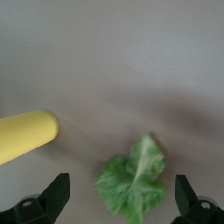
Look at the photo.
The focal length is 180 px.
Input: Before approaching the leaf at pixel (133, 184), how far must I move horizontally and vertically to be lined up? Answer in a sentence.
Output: Move 0.9 centimetres to the right and 7.3 centimetres down to align with the leaf at pixel (133, 184).
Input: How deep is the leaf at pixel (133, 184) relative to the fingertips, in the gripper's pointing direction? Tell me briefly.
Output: Looks like 12.5 centimetres.
